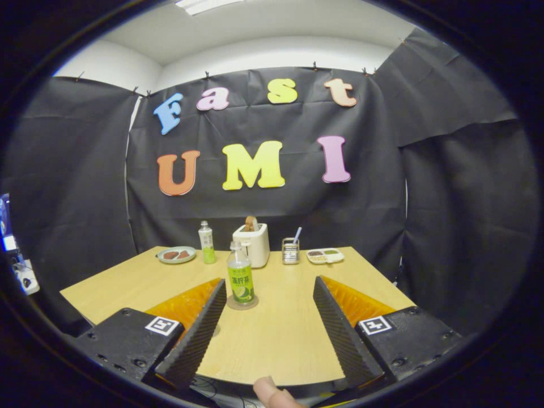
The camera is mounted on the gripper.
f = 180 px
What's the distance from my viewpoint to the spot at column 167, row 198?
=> 38.9 inches
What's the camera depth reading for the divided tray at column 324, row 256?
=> 28.7 inches
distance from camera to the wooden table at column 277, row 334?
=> 11.4 inches
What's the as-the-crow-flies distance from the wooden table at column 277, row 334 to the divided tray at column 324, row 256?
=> 19.4 inches
